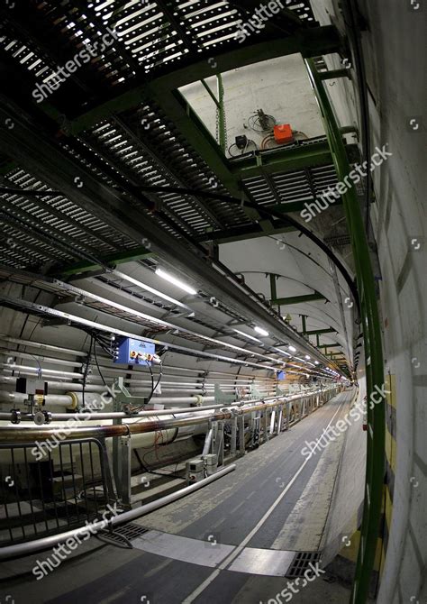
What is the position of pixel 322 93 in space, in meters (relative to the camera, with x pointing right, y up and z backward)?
(0.42, 0.80, -1.15)

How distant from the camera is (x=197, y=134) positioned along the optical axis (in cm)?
193

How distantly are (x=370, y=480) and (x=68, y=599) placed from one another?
181cm

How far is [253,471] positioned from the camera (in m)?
4.12

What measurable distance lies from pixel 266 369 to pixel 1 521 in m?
10.5

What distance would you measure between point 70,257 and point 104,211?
178 centimetres

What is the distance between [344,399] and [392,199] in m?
21.4

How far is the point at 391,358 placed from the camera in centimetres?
135

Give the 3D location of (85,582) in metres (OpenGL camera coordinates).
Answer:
(-0.75, -1.63, -1.74)

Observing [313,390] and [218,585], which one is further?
[313,390]

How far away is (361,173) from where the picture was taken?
61.4 inches

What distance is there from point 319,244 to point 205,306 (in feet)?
14.0

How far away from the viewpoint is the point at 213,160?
2148 mm

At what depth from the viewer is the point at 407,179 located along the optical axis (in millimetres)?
833

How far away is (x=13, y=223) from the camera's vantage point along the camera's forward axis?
9.00ft

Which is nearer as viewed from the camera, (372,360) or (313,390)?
(372,360)

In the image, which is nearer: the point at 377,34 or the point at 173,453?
the point at 377,34

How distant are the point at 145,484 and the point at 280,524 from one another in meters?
3.97

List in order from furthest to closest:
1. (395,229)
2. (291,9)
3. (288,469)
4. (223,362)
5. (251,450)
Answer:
1. (223,362)
2. (251,450)
3. (288,469)
4. (291,9)
5. (395,229)

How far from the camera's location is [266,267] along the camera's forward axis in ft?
18.9

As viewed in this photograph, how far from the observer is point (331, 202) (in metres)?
2.69

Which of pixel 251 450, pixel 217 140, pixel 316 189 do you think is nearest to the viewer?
pixel 316 189

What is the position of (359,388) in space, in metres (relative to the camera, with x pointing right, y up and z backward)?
(3.20, -1.90, -6.53)
